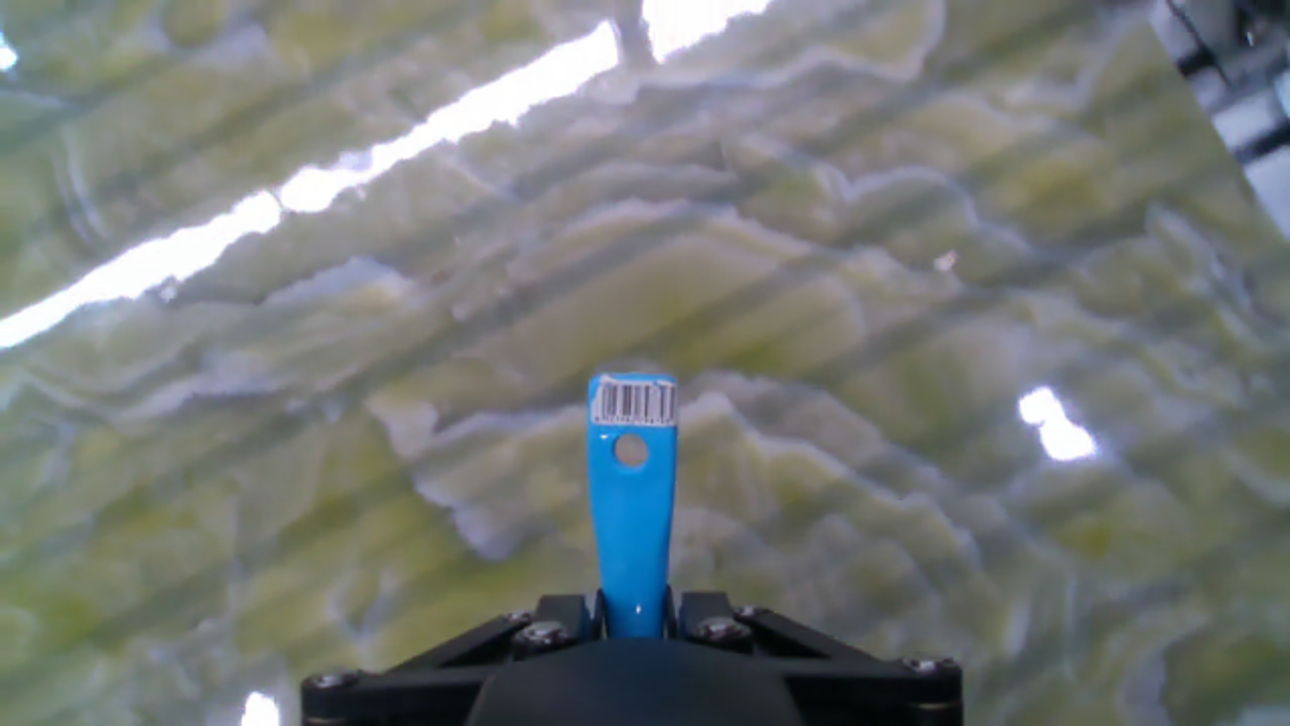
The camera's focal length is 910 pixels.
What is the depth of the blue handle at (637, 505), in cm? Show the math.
Actual span ≈ 1.4 cm
Opposite edges: (591, 505), (672, 505)
Span in pixels = 672 - 591 = 81 px
Distance = focal length × actual span / span in pixels = 910 × 1.4 / 81 = 15.7 cm
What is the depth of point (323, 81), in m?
0.373
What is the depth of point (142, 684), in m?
0.343
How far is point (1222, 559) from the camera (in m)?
0.325
